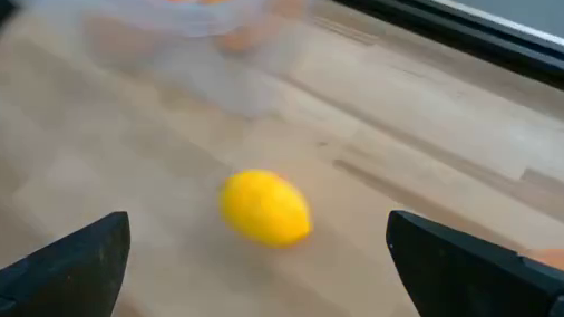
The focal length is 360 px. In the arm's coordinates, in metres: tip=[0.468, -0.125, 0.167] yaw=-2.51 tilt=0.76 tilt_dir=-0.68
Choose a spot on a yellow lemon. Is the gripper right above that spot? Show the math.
Yellow lemon: at (263, 204)
Spot straight below the gripper: (301, 272)
Gap right in the image ≈ -0.021 m
Gap up in the image ≈ 0.041 m
Image right, in the arm's axes = (cos(yaw), sin(yaw)) = (cos(-2.51), sin(-2.51)) = (-0.807, -0.590)
Image up, in the arm's axes = (-sin(yaw), cos(yaw)) = (0.590, -0.807)
Move = gap right × image right + gap up × image up = -0.021 × (-0.807, -0.590) + 0.041 × (0.590, -0.807) = (0.041, -0.021) m
New position = tip + move = (0.468, -0.125) + (0.041, -0.021) = (0.509, -0.146) m
Distance to move = √(0.041² + (-0.021)²) = 0.046 m
Lined up (within 0.02 m)? 0.046 ≥ 0.02, so no
